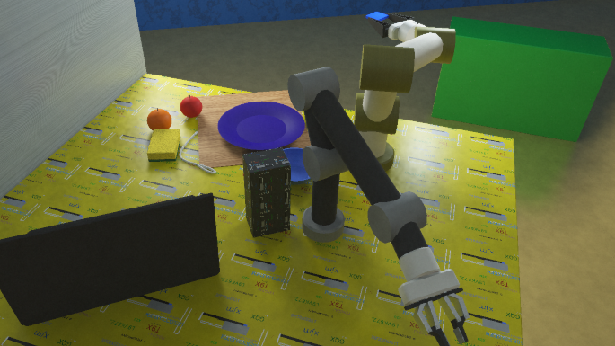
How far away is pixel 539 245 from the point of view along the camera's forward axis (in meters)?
2.120

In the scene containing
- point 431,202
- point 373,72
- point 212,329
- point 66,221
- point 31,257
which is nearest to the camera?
point 31,257

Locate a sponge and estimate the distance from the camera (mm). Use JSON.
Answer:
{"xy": [163, 146], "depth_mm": 1296}

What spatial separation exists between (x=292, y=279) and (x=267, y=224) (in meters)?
0.137

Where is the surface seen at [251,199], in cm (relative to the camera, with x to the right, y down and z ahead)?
(-11.2, 5.4, 102.8)

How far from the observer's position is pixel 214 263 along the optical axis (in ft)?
3.233

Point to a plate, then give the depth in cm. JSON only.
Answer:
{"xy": [260, 125], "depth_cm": 142.1}

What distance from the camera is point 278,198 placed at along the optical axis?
1.049 metres

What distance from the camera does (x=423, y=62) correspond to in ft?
3.839

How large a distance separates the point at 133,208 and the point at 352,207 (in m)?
0.494

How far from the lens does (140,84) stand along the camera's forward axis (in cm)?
159.0

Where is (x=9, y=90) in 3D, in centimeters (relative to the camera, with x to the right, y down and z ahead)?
(-66.4, -18.4, 112.9)

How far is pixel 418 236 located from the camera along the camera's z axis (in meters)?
0.856

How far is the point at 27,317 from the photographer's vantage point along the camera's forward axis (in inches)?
35.21

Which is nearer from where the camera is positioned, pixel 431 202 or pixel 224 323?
pixel 224 323

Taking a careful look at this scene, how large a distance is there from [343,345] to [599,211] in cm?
186.3

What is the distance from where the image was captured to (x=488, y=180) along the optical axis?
127.5 centimetres

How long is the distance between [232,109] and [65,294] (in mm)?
718

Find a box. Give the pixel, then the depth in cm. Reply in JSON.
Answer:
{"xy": [267, 191], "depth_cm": 102.8}

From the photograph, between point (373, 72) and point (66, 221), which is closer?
point (373, 72)
